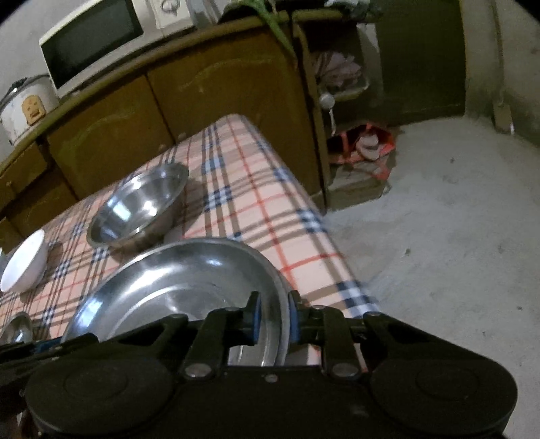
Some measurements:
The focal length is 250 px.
Compute the depth of pixel (453, 310) in camera coordinates.
Answer: 0.532 metres
What depth would a depth sensor at the camera report for pixel (163, 147)?
Answer: 0.601 metres
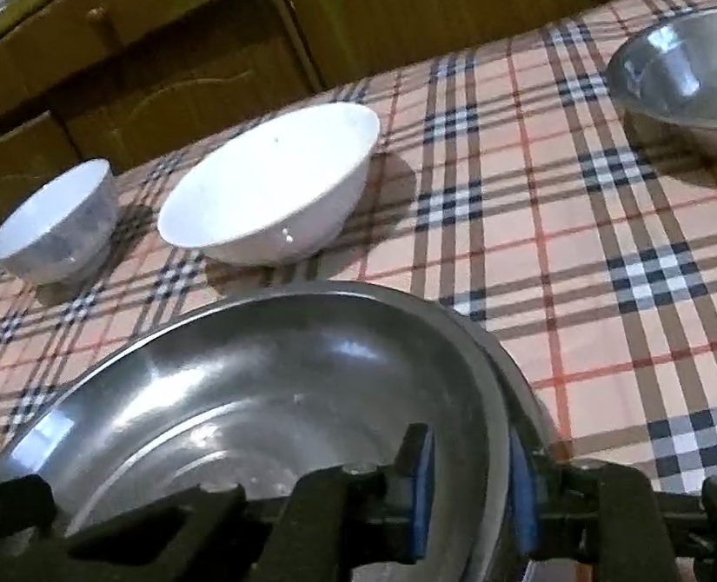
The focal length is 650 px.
Compute the depth of pixel (707, 260) in camera coordinates.
Answer: 0.265 metres
What depth would a depth sensor at the camera report for pixel (328, 116)?
Answer: 0.434 metres
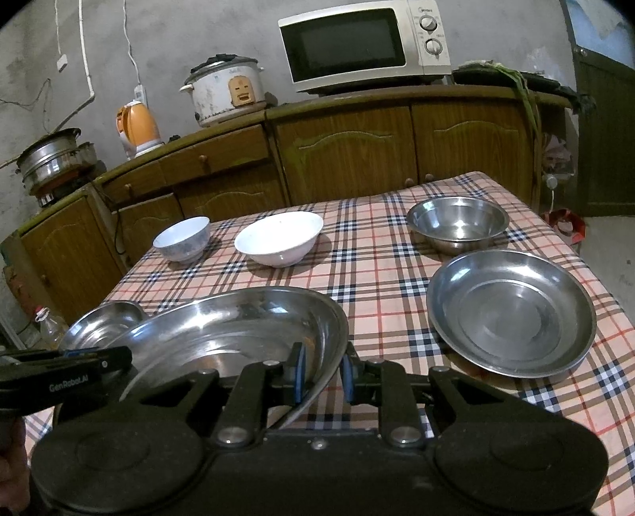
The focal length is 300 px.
Compute the depth of pixel (372, 100) in camera coordinates.
Answer: 0.649 metres
What depth would a depth sensor at the camera report for pixel (174, 215)?
Answer: 0.925 metres
